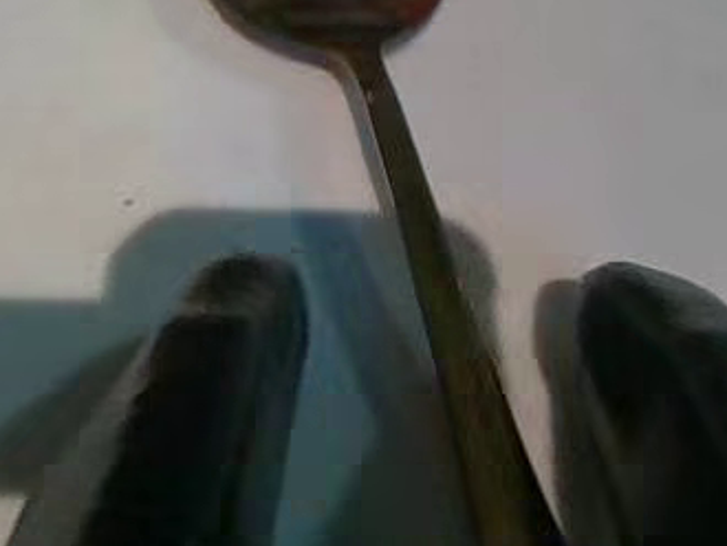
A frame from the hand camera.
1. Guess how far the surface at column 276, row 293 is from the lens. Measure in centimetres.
9.7
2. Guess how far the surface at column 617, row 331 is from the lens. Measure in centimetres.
9.1
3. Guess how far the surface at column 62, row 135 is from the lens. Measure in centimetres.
13.3
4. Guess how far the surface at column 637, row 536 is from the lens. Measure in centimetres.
8.1
